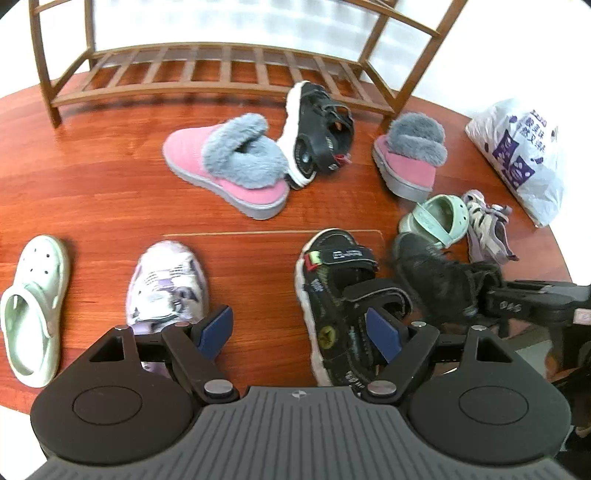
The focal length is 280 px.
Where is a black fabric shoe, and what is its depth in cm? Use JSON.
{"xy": [314, 140], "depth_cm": 32.9}
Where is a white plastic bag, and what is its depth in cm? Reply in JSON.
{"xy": [518, 140], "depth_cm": 50.3}
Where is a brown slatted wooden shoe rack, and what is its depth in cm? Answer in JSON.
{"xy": [304, 62], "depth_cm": 58.8}
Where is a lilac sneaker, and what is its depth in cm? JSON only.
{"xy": [165, 276], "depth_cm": 24.1}
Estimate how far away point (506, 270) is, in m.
0.46
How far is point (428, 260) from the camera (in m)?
0.30
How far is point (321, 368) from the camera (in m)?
0.26
